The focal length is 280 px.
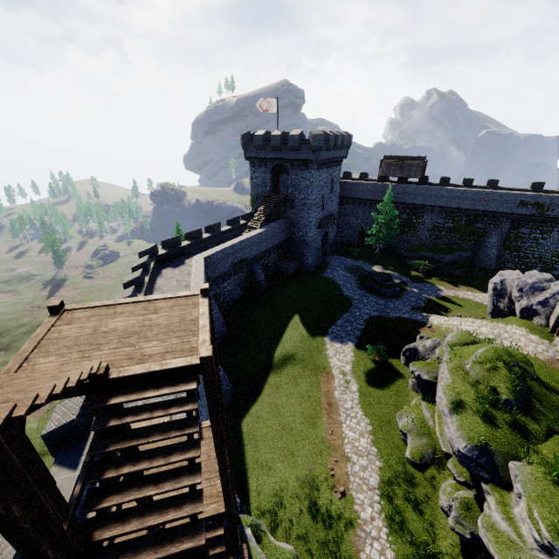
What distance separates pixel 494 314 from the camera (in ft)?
78.2

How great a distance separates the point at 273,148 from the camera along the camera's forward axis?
3472 centimetres

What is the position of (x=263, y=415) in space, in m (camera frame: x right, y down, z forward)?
(-1.19, 9.98, 20.53)

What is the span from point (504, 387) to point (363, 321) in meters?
14.1

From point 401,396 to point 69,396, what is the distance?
19821mm

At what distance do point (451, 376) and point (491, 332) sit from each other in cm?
790

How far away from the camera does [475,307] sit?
30031 mm

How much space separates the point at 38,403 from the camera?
3.59m

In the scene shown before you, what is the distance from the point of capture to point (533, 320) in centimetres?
2091

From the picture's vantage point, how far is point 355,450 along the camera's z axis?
640 inches

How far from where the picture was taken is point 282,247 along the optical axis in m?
38.6

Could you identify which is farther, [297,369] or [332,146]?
[332,146]

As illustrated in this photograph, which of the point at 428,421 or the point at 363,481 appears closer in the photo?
the point at 363,481

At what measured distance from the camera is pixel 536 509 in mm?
9891

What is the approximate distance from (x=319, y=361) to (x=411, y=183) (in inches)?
1396

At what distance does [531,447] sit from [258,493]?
1336cm

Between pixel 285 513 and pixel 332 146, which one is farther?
pixel 332 146

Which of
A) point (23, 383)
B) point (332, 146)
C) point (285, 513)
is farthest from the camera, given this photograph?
point (332, 146)

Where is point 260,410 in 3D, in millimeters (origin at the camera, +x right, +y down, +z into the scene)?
(-1410, 9804, 20984)

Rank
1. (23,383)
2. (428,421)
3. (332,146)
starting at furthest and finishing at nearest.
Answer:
(332,146)
(428,421)
(23,383)

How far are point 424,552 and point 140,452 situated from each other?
46.8 ft

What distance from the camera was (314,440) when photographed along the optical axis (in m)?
17.8

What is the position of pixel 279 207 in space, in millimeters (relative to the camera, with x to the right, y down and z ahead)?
(60, -9918, 38469)
